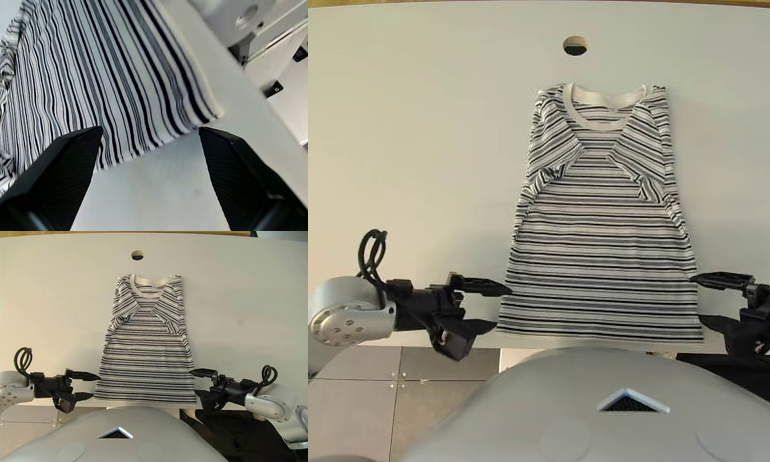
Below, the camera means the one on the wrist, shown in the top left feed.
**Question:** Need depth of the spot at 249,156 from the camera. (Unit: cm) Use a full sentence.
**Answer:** The spot at 249,156 appears at a camera distance of 5.9 cm.

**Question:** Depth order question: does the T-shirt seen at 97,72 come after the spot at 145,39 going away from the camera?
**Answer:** yes

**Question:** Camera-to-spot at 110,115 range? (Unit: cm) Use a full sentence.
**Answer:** The spot at 110,115 is at a depth of 15.3 cm.

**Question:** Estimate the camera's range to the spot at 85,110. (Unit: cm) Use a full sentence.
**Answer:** In camera coordinates, the spot at 85,110 has a depth of 17.8 cm.

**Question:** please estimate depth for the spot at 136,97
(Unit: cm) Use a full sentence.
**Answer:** The spot at 136,97 lies at roughly 13.4 cm from the camera.

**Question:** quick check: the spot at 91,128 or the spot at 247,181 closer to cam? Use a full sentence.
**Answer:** Of the spot at 91,128 and the spot at 247,181, nearest the camera position is the spot at 247,181.

